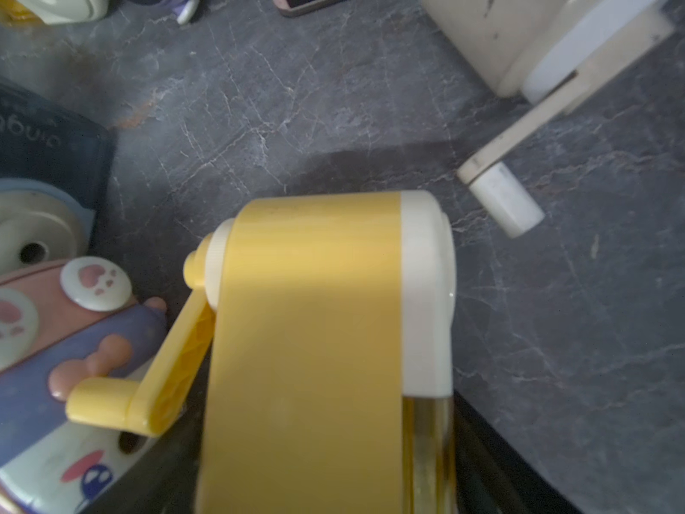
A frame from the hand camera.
| the yellow sharpener at pixel column 310, row 334 distance to camera | 7.0 cm. |
| d(the yellow sharpener at pixel column 310, row 334, point column 353, row 168) | 7.5 cm. |
| distance from point column 313, row 312 to point column 279, row 422 | 2.5 cm. |
| closest to lens, point column 230, row 377 or point column 353, row 168 | Point column 230, row 377. |
| point column 313, row 312 distance from lens | 7.1 cm. |
| estimated depth of point column 570, row 366 | 10.6 cm. |
| point column 623, row 458 observed depth | 10.2 cm. |
| point column 504, row 23 depth from viewpoint | 8.4 cm. |
